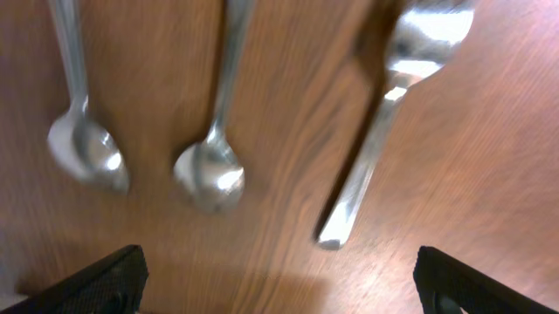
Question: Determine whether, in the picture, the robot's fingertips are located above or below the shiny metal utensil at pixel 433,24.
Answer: Below.

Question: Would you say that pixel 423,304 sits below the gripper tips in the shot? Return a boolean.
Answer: True.

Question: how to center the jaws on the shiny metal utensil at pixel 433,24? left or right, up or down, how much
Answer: Right 7.2 centimetres, up 7.2 centimetres.

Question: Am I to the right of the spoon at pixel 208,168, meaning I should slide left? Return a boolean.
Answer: True

